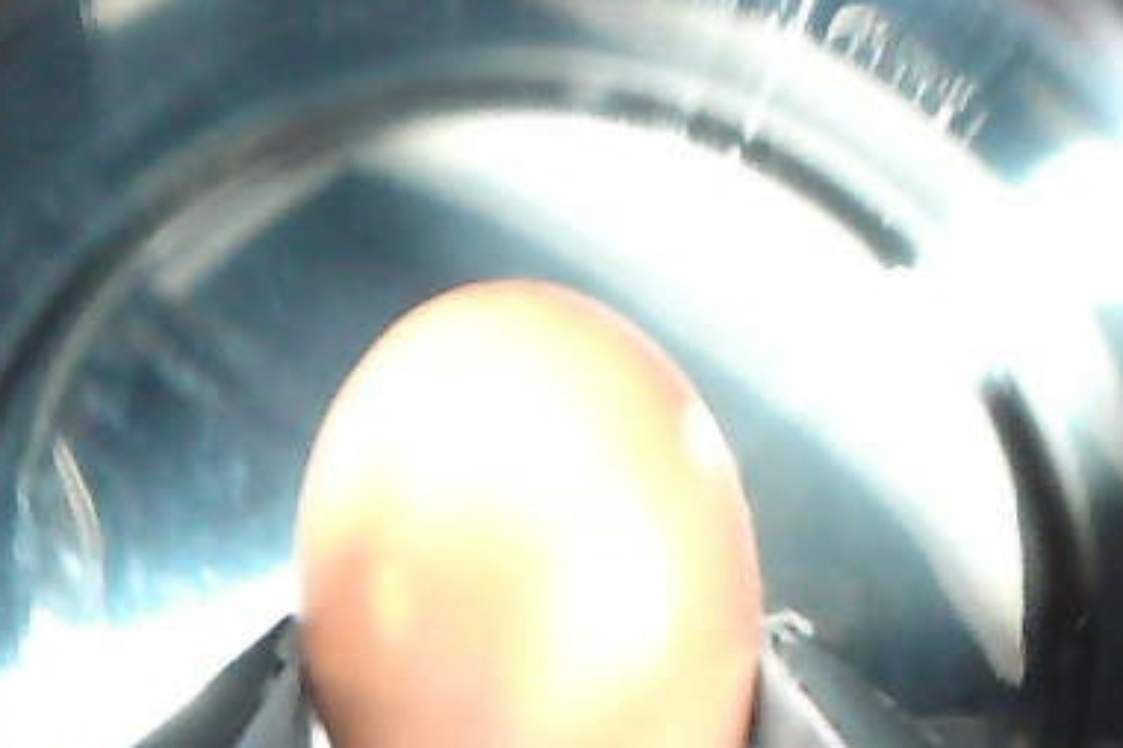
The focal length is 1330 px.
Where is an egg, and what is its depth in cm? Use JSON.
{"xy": [529, 558], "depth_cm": 11.0}
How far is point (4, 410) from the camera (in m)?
0.190
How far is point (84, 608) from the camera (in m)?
0.190
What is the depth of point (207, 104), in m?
0.185
